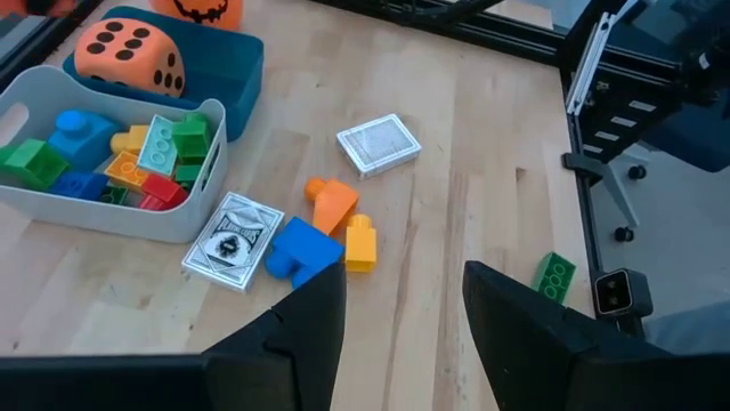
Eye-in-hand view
How about the yellow brick @ column 361, row 246, does it exceed 1.3 cm across?
Yes.
How big is the yellow brick @ column 361, row 246 along its longest side in cm? Use a full sentence.
Taking its longest dimension, the yellow brick @ column 361, row 246 measures about 6.0 cm.
Can you measure the green brick @ column 556, row 270 to the yellow brick @ column 361, row 246 in cm? Use a full sentence.
The Euclidean distance from the green brick @ column 556, row 270 to the yellow brick @ column 361, row 246 measures 22.7 cm.
